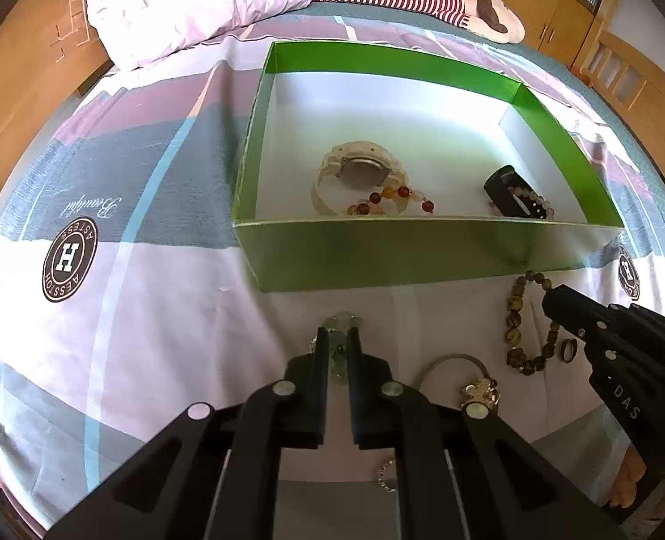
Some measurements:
Q1. From this vantage point, how far off is the bedsheet seen at (134, 322) in cm? Roughly is fine.
A1. 14 cm

Q2. Let me know how far beyond the surface at (411, 422) the surface at (520, 414) sits along the viewing direction. Use cm. Roughly is fine.
A2. 7 cm

Q3. Distance of the surface at (268, 183) from the lens in cm? Roughly is fine.
A3. 19 cm

